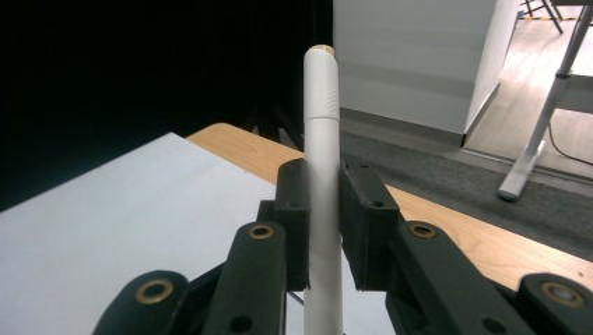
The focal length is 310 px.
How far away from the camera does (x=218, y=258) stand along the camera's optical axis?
0.967 ft

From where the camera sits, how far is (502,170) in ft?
4.35

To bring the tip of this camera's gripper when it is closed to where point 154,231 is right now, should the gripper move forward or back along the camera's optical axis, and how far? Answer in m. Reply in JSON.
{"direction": "forward", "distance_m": 0.222}

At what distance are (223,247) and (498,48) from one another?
179.0cm

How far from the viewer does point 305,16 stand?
1.14 meters

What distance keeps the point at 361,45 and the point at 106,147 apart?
1293 millimetres

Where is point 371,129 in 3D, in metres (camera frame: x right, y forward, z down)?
(0.430, 1.733, -0.216)

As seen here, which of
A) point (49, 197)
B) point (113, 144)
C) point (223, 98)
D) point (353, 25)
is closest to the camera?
point (49, 197)

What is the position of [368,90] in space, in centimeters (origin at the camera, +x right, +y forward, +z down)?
(40.6, 169.8, -43.1)

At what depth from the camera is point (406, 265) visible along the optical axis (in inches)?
2.38

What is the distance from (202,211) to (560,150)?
5.511ft

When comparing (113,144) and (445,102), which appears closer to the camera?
(113,144)

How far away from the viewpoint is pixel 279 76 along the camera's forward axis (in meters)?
1.34

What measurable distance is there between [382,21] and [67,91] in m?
1.32

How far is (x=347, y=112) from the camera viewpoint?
185.8 cm

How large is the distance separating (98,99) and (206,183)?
0.59 metres

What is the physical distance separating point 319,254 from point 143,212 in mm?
334

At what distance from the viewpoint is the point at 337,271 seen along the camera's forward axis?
8.6cm

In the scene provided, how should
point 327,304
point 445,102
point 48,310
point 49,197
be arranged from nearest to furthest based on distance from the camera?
point 327,304
point 48,310
point 49,197
point 445,102

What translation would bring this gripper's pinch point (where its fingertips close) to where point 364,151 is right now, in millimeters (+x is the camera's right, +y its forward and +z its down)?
(342, 1449, -86)

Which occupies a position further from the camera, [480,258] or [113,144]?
[113,144]

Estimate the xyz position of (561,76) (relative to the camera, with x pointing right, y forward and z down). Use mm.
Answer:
(1004, 1141, -344)

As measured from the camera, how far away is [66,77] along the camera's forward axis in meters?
0.71

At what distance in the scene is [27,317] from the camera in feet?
0.86

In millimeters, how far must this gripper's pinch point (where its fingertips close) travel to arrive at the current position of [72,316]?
277

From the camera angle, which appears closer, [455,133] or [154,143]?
[154,143]

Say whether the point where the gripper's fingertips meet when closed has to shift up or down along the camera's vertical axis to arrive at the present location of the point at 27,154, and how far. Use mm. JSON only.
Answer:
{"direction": "up", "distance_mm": 35}
